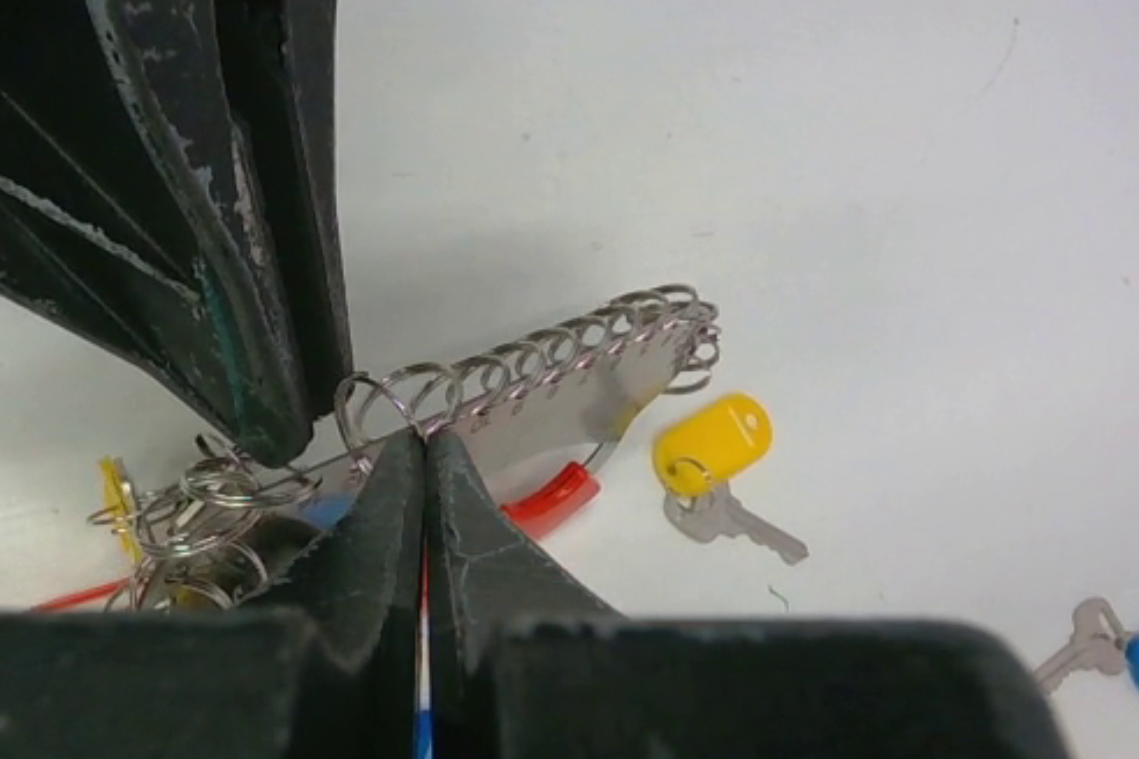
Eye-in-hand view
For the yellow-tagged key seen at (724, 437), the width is 2.1 centimetres.
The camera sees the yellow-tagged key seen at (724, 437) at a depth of 28.6 centimetres.
